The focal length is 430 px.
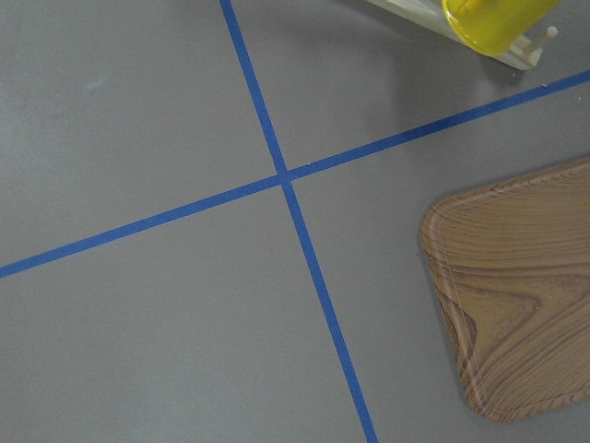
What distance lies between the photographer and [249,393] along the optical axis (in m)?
0.41

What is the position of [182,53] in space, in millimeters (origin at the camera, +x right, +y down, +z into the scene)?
(-107, -162, 408)

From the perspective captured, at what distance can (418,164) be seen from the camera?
1.340ft

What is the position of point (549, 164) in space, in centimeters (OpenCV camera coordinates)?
(24.3, -5.6, 40.8)

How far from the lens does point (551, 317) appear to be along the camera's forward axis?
0.39 metres

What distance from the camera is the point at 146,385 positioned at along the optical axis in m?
0.41

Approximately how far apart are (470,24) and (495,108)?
10.1 centimetres

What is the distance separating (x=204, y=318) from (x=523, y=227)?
0.31 metres

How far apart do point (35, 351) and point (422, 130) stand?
0.43 m

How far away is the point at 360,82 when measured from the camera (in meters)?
0.41

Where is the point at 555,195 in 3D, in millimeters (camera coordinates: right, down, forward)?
(239, -26, 392)

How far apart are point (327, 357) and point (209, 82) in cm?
28.5

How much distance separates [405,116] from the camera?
0.41 m

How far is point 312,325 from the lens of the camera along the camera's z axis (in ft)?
1.34

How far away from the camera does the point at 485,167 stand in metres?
0.41

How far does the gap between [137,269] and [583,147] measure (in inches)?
17.38

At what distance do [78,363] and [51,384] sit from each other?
0.03 metres

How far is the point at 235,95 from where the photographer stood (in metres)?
0.41
